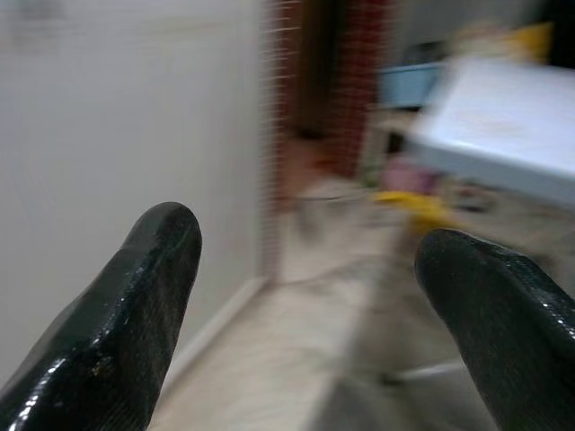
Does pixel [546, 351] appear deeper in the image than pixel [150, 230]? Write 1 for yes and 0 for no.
0
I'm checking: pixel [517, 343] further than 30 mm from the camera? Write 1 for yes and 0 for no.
1
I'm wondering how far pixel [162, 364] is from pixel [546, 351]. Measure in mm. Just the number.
72
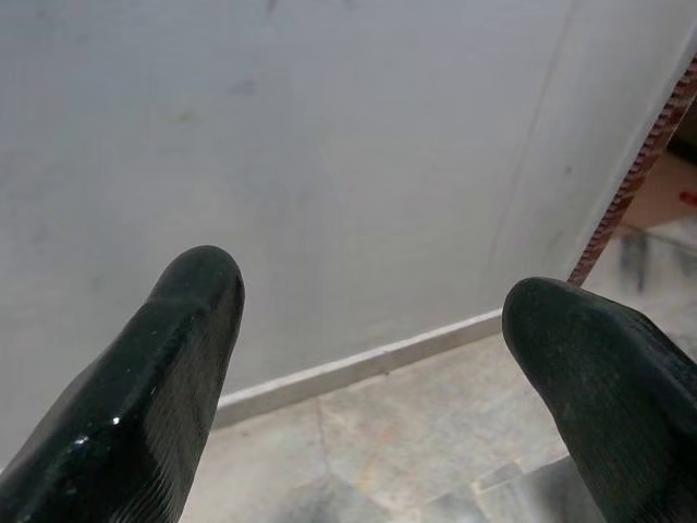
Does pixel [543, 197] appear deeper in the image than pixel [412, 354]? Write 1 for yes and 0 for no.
0
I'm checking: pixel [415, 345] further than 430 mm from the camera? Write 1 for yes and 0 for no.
1
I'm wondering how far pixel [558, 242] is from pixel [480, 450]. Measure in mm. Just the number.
490
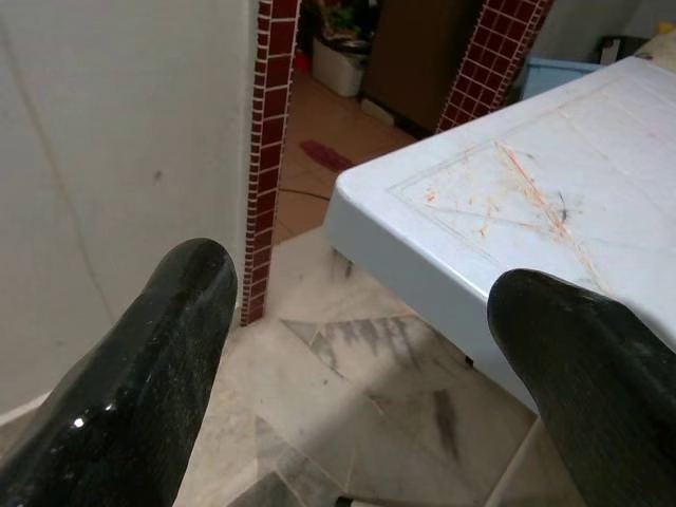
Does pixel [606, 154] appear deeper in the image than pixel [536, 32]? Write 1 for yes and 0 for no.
0
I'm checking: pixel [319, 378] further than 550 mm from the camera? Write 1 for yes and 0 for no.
1
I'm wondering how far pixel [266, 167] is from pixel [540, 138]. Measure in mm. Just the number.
492
